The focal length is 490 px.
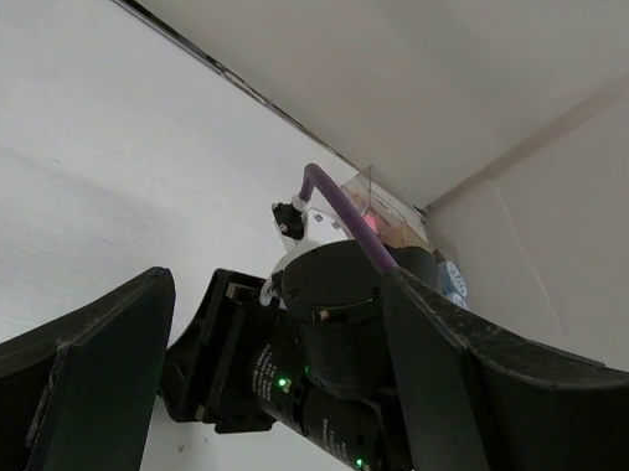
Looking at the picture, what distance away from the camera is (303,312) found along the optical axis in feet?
0.670

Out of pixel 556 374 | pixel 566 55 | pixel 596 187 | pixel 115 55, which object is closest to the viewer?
pixel 556 374

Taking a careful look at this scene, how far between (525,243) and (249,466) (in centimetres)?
68.6

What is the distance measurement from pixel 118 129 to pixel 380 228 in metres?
0.410

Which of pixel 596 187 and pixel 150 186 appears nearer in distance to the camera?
pixel 150 186

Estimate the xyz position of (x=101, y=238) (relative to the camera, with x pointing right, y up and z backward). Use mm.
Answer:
(-173, -3, -386)

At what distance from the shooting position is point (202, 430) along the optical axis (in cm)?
37.4

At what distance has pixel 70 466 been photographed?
80 mm

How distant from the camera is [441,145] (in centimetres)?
91.2

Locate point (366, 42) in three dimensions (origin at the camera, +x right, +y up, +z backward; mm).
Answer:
(77, 285, -712)

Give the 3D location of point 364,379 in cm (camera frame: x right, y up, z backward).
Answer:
(2.1, -6.3, -21.3)

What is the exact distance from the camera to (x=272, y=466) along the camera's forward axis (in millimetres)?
407

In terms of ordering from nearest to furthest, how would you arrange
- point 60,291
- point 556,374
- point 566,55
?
point 556,374
point 60,291
point 566,55

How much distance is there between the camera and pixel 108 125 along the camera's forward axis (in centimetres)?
45.5

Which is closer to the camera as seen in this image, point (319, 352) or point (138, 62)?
point (319, 352)

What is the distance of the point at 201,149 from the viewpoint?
0.550m

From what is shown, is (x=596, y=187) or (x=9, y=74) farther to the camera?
(x=596, y=187)

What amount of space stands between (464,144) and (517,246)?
0.211 metres

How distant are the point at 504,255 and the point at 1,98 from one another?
2.695 feet

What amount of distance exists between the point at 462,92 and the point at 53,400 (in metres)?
0.839

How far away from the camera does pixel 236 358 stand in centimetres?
28.6

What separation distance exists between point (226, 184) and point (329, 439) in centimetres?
36.9

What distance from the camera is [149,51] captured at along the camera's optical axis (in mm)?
566
